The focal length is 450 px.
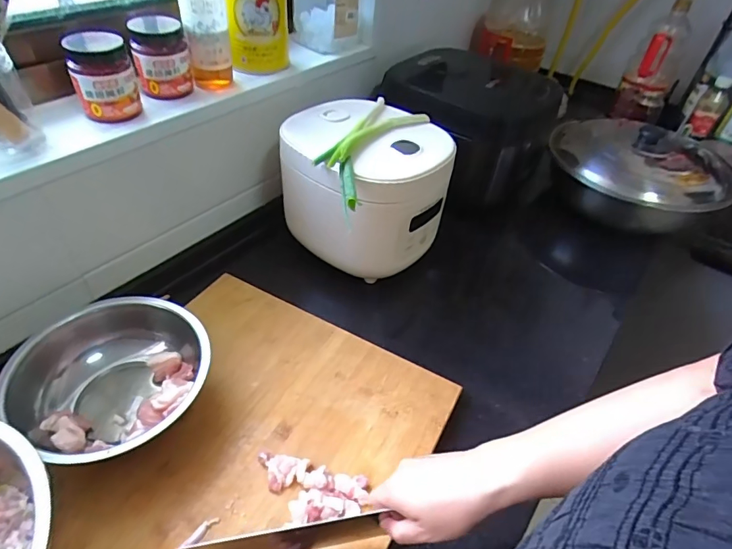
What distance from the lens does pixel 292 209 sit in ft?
2.242

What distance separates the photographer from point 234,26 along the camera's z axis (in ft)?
2.125

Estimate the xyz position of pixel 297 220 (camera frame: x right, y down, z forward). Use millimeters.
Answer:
(-105, -81, 686)

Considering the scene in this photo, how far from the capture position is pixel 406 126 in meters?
0.653

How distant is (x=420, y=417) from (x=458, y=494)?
0.641 feet

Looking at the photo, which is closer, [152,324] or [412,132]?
[152,324]

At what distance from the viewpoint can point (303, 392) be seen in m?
0.541

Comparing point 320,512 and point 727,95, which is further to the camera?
point 727,95

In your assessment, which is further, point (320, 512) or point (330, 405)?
point (330, 405)

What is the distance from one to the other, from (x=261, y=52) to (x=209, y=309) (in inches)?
15.47

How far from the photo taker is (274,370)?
1.844 ft

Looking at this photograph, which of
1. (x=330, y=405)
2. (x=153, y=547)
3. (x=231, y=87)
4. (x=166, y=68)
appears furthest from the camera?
(x=231, y=87)

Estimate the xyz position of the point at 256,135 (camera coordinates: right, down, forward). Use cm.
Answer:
(-17.1, -21.6, 70.6)

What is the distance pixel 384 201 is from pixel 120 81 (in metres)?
0.341

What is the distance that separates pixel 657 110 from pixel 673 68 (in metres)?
0.208

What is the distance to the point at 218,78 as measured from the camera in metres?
0.649

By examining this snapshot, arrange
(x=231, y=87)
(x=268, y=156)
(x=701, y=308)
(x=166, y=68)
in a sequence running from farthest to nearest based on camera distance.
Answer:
(x=701, y=308) → (x=268, y=156) → (x=231, y=87) → (x=166, y=68)

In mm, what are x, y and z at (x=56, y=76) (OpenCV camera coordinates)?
(-404, -258, 591)

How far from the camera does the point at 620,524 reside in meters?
0.184

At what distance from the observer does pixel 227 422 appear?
1.639ft

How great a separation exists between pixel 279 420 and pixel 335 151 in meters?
0.329

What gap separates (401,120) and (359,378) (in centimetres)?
37.1

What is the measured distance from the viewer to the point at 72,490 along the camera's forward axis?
437mm
